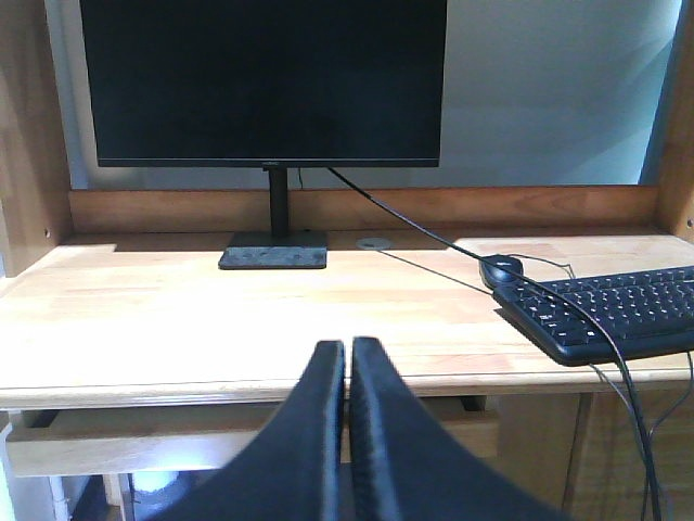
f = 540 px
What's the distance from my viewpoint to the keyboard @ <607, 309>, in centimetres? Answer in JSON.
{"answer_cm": 67.1}
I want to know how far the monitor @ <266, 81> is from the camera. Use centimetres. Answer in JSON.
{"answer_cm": 83.0}
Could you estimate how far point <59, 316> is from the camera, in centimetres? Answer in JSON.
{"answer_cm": 68.6}
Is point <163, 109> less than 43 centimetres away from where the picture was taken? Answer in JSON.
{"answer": false}
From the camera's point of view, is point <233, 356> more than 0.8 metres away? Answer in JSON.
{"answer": false}
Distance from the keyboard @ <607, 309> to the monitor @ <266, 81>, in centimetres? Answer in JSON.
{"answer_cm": 58.1}
